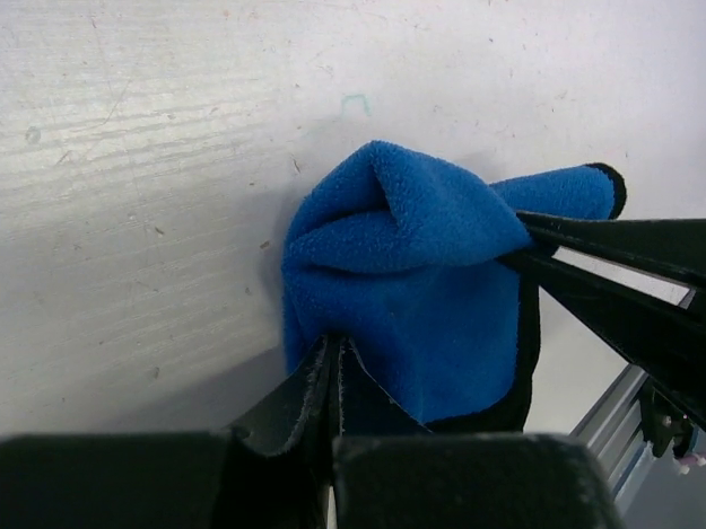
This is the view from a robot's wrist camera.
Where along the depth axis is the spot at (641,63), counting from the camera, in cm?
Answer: ~33.5 centimetres
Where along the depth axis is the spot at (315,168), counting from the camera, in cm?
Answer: ~15.5 centimetres
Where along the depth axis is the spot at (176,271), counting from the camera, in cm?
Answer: ~12.7 centimetres
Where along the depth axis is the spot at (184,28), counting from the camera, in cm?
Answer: ~12.6 centimetres
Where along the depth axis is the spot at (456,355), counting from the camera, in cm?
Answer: ~18.1 centimetres
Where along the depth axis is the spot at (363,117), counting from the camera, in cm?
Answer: ~16.7 centimetres
